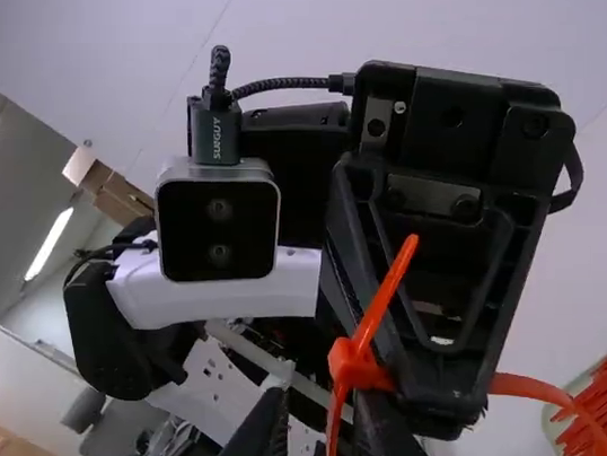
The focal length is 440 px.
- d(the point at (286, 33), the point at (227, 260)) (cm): 66.9
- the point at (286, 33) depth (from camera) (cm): 74.3
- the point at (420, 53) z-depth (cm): 73.7
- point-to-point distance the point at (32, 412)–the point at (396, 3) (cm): 396.4
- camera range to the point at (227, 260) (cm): 16.3
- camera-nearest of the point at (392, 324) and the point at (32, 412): point at (392, 324)
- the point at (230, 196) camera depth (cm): 15.2
